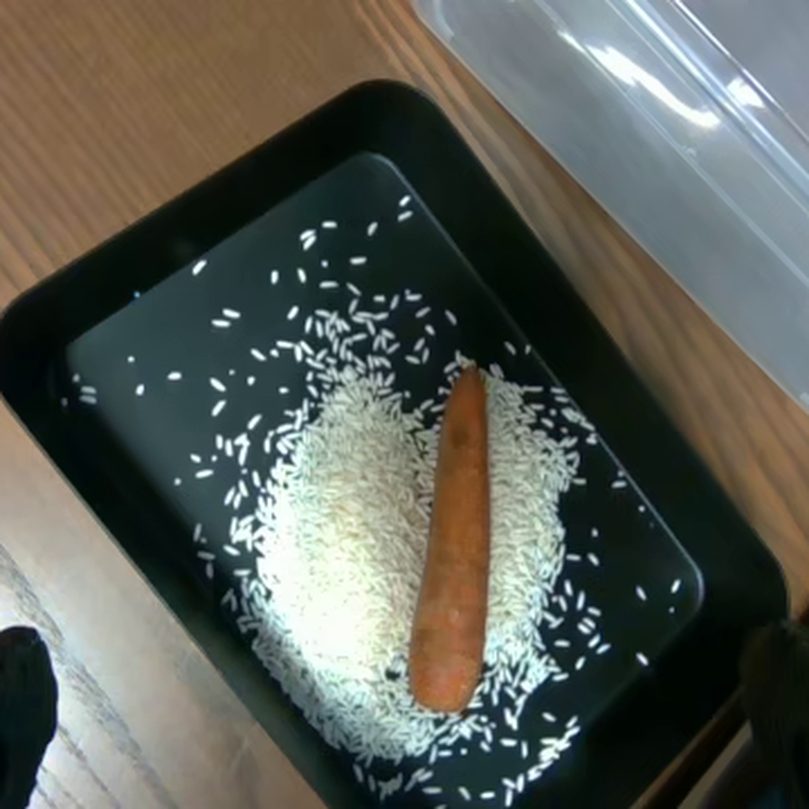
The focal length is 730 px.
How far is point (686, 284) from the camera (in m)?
0.334
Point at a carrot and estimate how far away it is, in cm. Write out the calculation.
Location: (450, 616)
Endpoints: (440, 711), (477, 371)
Size in the image = √((477 − 440)² + (711 − 371)²) = 342 px
Physical size ≈ 13.0 cm
Depth = focal length × physical size ÷ size in the image = 730 × 13.0 ÷ 342 = 27.7 cm
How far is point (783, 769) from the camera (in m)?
0.083
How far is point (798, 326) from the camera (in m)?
0.299
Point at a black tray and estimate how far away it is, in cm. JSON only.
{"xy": [376, 149], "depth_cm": 30.4}
